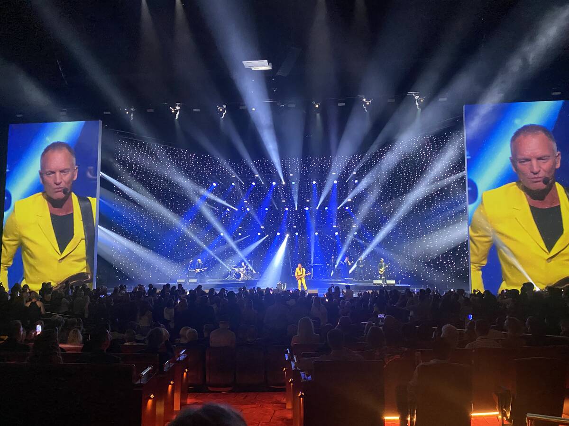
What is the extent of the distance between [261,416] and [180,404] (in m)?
1.04

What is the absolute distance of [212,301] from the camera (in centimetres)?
989

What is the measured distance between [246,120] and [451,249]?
29.3ft

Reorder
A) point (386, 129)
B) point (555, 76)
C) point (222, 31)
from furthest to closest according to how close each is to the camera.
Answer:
point (386, 129) > point (555, 76) > point (222, 31)

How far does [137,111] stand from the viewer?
14602 millimetres

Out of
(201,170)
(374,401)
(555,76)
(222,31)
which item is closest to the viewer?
(374,401)

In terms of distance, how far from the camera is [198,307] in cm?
826

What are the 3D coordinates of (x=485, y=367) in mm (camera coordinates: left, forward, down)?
(-2029, 4449, 1560)

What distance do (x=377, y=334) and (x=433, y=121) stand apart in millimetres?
12280

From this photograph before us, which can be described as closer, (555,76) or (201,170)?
(555,76)

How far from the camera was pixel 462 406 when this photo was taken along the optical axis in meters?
3.31

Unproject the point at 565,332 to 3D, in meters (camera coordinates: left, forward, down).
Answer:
(-3.66, 5.75, 1.55)

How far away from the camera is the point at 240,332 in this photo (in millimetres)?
7152

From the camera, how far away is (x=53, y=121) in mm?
14359

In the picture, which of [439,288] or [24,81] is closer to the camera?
[24,81]

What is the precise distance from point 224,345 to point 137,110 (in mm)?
10377

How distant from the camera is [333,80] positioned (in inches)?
478

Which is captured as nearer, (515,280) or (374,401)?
(374,401)

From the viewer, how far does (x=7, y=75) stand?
11.8 metres

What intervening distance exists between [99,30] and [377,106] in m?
8.09

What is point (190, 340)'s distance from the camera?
21.7ft

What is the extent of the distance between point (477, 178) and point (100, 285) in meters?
14.3

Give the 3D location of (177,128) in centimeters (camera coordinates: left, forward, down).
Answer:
(373, 1534, -292)
